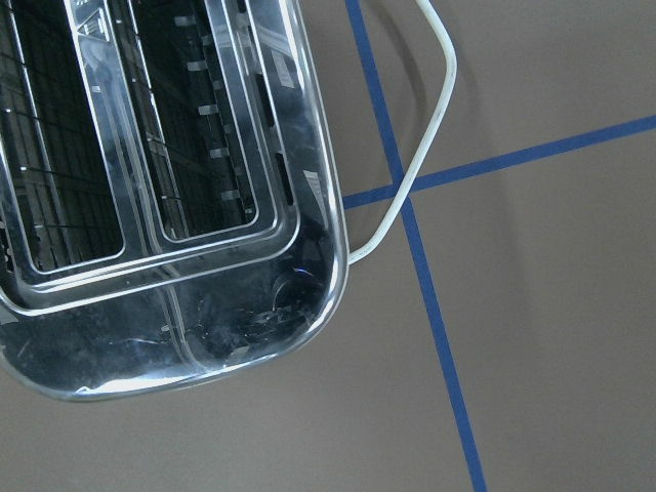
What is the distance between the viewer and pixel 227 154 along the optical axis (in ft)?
0.907

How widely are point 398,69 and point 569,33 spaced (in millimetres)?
132

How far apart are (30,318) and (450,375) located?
28.7 centimetres

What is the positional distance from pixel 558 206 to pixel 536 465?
20.1 centimetres

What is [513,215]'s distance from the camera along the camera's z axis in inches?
14.25

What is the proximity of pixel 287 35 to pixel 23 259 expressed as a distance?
134mm

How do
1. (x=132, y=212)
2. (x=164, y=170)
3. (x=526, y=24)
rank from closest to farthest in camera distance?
(x=132, y=212) < (x=164, y=170) < (x=526, y=24)

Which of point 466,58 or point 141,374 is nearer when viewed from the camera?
point 141,374

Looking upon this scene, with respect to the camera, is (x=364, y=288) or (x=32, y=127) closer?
(x=32, y=127)

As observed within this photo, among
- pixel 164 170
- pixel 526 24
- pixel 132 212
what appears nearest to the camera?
pixel 132 212

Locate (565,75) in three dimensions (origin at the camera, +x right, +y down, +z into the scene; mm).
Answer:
(179, -131, 359)

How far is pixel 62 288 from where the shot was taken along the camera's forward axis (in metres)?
0.182

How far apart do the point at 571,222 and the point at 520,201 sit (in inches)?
1.67

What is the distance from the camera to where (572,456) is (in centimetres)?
36.7

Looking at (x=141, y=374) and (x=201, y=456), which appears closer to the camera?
(x=141, y=374)

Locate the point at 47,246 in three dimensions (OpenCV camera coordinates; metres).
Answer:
(-0.116, -0.001, 0.196)

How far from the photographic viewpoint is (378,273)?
364 millimetres

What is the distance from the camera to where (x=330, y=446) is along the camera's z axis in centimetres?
36.8

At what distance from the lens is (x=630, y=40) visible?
35.7cm

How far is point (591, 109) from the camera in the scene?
359 mm

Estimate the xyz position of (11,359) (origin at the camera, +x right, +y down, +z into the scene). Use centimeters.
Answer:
(-12.3, 4.3, 18.4)

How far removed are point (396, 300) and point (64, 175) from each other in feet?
0.780

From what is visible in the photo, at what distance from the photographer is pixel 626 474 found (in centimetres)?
36.7
